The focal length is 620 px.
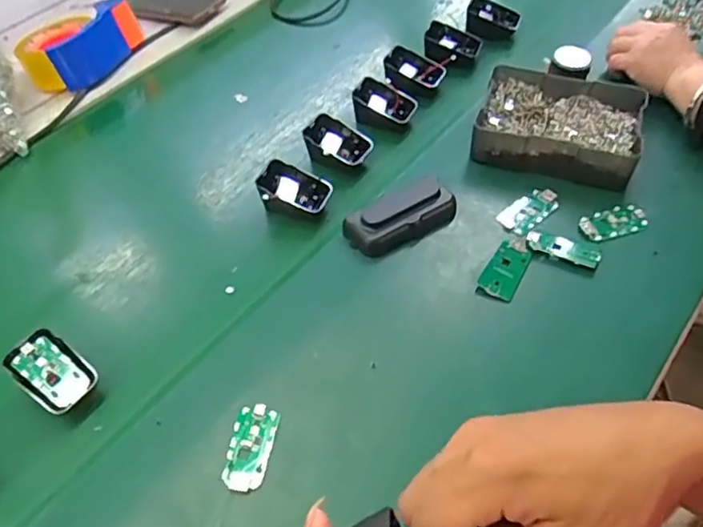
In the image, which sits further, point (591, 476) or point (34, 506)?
point (34, 506)

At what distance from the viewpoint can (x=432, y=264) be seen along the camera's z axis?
0.57 m

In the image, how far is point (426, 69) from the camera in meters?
0.75

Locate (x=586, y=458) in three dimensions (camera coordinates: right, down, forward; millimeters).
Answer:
(97, 81, 256)

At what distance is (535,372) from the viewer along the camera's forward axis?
0.50 metres

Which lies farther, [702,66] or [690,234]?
[702,66]

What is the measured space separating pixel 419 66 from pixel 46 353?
52.8 centimetres

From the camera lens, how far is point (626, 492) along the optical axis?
0.807 feet

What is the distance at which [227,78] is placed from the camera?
2.636 feet

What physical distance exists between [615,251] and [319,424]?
1.020ft

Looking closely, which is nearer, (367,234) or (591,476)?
(591,476)

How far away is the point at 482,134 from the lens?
62.0 centimetres

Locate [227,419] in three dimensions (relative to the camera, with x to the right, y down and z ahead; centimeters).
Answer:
(-9.4, 11.9, 47.2)

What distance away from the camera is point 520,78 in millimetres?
683

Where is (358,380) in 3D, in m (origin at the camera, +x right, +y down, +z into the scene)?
(0.005, 0.094, 0.495)

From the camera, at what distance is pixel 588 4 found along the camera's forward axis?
990mm

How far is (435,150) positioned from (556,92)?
5.88 inches

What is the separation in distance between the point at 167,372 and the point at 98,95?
469 millimetres

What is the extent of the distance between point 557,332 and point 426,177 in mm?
201

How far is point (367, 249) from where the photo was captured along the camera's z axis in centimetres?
57.1

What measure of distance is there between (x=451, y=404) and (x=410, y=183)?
0.22 m

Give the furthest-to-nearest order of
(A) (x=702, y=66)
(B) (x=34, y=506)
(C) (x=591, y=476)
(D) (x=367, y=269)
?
(A) (x=702, y=66) → (D) (x=367, y=269) → (B) (x=34, y=506) → (C) (x=591, y=476)

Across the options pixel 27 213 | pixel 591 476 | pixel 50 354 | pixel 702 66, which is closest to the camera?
pixel 591 476
